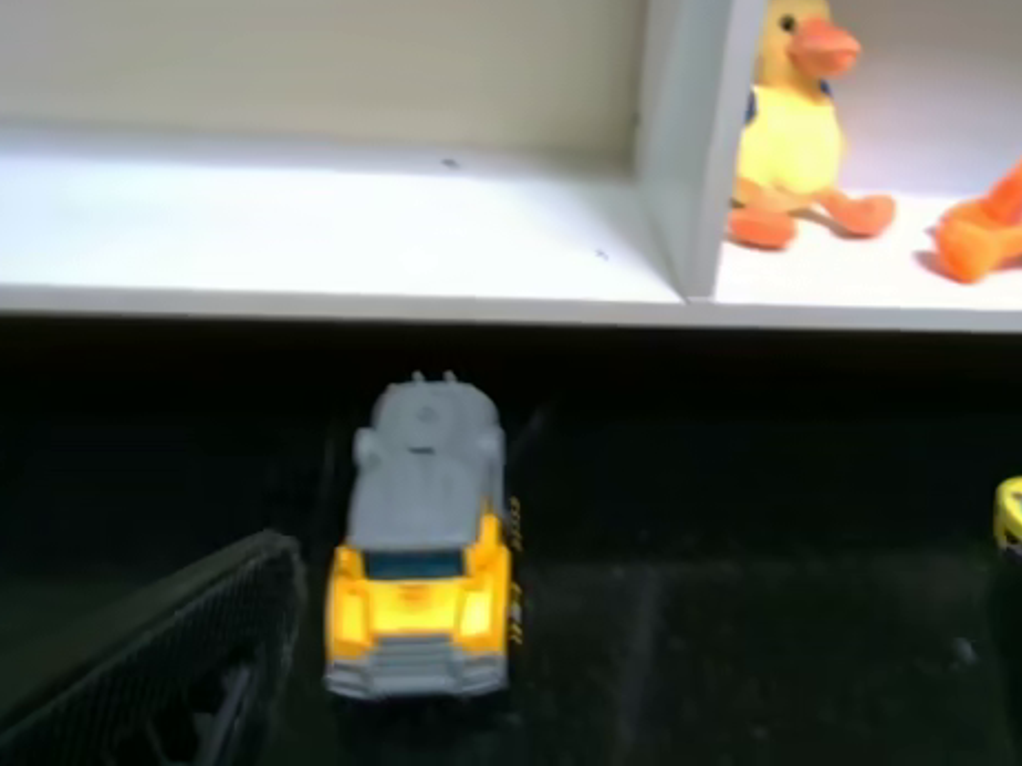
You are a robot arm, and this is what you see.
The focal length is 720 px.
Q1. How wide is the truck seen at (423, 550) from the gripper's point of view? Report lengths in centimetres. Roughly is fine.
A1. Side to side, the width of the truck seen at (423, 550) is about 5 cm.

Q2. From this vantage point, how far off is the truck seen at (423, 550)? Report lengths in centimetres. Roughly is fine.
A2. The distance between the lens and the truck seen at (423, 550) is 23 cm.

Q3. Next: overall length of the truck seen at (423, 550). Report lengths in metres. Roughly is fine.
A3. Along its longest axis, the truck seen at (423, 550) measures 0.11 m.

